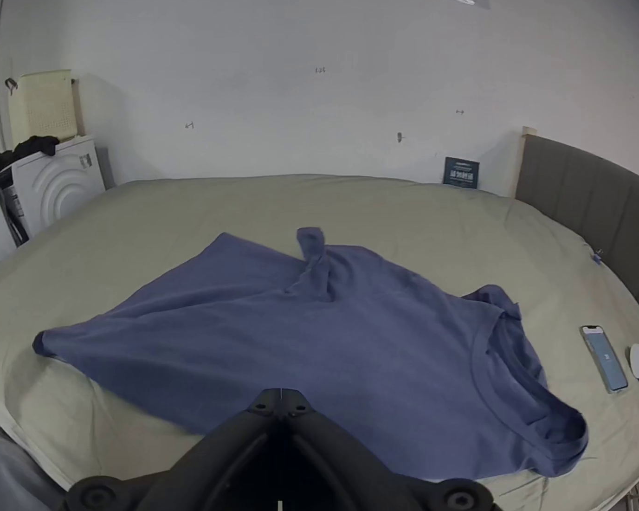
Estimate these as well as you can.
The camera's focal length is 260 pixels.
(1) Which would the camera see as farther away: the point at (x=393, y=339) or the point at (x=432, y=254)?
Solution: The point at (x=432, y=254).
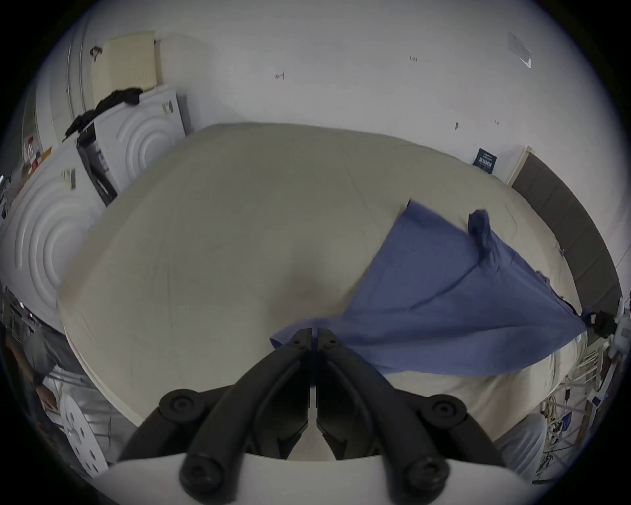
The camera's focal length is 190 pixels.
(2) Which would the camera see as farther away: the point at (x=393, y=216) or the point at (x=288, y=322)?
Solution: The point at (x=393, y=216).
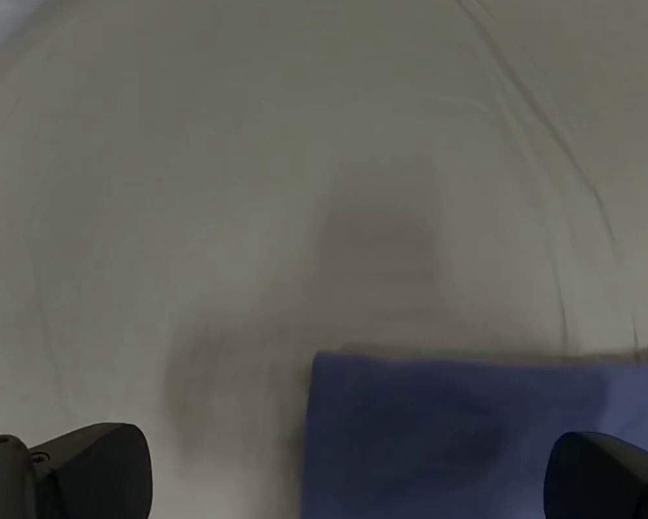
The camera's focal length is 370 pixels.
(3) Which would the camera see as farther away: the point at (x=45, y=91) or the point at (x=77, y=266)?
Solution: The point at (x=45, y=91).
